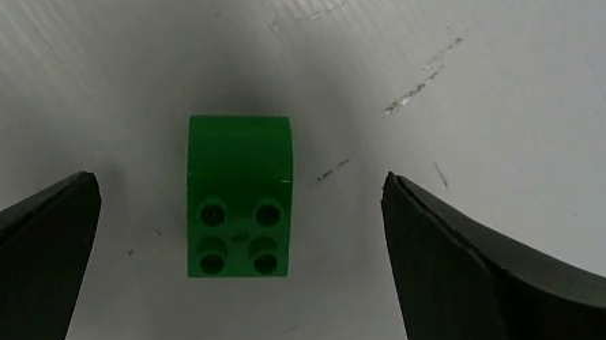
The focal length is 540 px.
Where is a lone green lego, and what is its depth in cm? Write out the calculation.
Location: (240, 196)
Edge pixels: (240, 116), (240, 276)
Span in the image = 276 - 116 = 160 px
Physical span ≈ 5.0 cm
Distance = focal length * physical span / span in the image = 540 * 5.0 / 160 = 16.9 cm
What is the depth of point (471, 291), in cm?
8.8
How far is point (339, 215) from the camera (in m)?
0.184
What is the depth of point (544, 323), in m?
0.067
